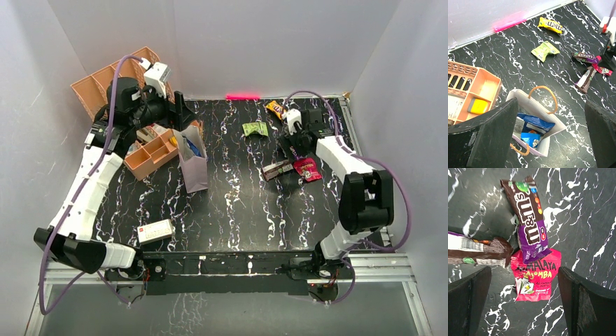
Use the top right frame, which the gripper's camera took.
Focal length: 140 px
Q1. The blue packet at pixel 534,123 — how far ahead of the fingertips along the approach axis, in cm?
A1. Roughly 5.7 cm ahead of the tips.

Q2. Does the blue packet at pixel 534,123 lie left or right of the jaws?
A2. I'm going with left.

